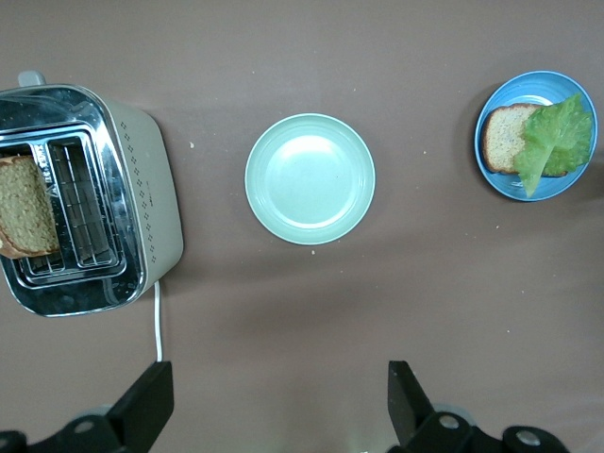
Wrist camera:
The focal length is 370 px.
remaining end effector advance to the toaster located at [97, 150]: 22.9 centimeters.
lateral correction for the slice located at [28, 231]: Left.
remaining stroke from the jaw tips to the slice located at [28, 231]: 21.8 centimeters.
left/right shift for the toaster: Left by 20.8 centimeters.
